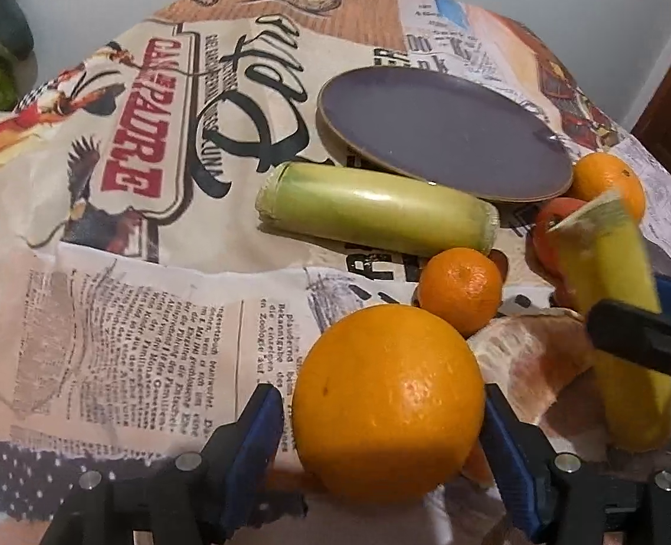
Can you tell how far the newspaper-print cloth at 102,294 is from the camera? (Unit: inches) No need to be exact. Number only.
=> 5
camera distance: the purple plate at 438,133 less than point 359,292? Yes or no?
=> No
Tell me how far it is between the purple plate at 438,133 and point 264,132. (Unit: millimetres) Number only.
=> 122
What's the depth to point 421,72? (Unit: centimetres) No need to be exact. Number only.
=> 29
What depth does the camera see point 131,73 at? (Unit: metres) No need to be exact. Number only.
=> 0.25
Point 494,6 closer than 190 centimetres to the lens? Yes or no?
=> Yes
